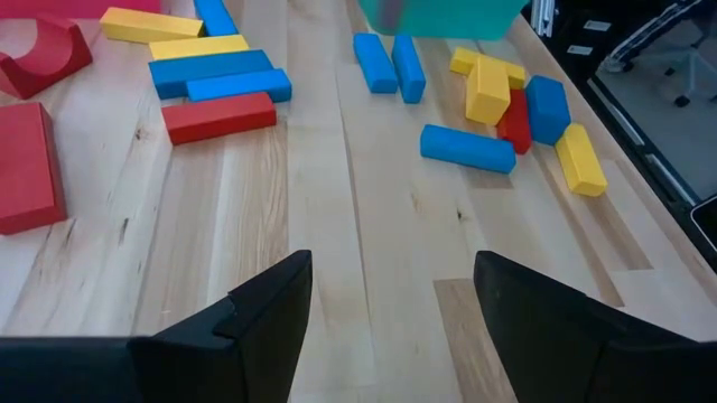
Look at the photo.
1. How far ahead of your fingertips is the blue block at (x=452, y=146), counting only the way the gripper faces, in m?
0.186 meters.
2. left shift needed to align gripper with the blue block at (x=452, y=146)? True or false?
False.
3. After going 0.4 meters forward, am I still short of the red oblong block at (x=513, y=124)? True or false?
False.
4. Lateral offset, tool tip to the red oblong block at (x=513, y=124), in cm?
Right: 12.0 centimeters.
